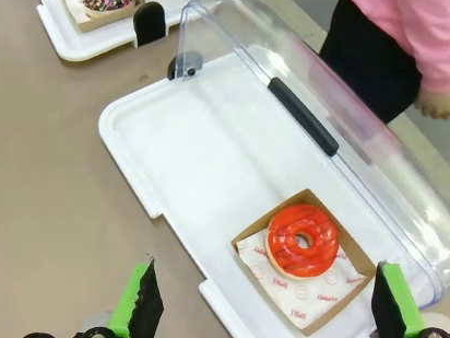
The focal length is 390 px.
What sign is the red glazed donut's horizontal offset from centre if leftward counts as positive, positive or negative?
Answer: Negative
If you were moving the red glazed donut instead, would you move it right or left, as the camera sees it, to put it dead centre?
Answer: Left
